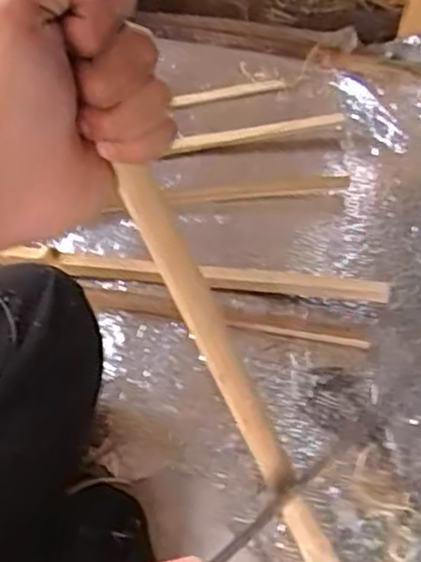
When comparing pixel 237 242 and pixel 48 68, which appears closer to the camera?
pixel 48 68

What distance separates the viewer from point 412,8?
1092 millimetres

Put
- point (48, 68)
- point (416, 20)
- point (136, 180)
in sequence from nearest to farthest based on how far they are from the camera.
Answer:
point (48, 68) < point (136, 180) < point (416, 20)

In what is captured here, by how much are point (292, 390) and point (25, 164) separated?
410mm

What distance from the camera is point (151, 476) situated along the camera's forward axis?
0.581 metres

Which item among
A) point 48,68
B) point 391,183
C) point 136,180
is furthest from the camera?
point 391,183

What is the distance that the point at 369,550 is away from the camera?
0.562 m

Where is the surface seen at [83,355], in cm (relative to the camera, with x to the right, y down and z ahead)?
(-9.2, 5.4, 54.6)

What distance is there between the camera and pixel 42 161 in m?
0.292

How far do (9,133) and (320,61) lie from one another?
0.810 m

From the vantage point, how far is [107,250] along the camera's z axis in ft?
2.452

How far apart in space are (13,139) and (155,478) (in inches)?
14.15

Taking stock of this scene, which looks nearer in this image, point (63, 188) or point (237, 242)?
point (63, 188)

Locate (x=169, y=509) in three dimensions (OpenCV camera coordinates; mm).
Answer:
(-31, 169, 573)

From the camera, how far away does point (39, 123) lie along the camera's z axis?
0.934ft

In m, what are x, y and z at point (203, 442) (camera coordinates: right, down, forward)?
(-0.006, 0.125, 0.597)

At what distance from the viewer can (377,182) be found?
32.71 inches

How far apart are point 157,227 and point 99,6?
0.110 m

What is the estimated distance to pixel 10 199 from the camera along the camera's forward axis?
298mm

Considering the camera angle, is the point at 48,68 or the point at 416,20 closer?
the point at 48,68

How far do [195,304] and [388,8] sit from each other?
36.73 inches

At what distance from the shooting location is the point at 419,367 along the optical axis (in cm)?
68.0

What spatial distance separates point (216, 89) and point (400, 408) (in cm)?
49.4
